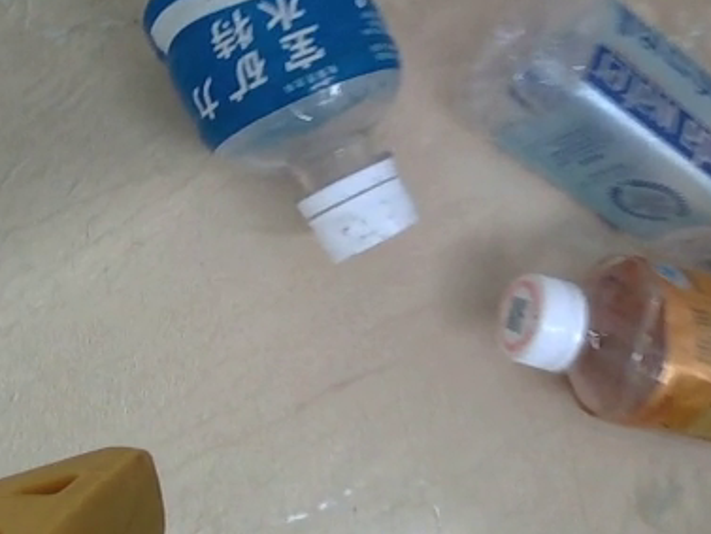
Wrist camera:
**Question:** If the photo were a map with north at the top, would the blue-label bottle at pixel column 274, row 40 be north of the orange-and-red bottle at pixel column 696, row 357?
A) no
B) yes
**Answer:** B

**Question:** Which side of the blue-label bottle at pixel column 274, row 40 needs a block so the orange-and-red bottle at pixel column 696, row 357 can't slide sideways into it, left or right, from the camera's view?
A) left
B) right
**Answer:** B

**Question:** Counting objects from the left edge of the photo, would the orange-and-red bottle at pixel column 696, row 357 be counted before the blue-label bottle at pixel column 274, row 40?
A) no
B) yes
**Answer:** A

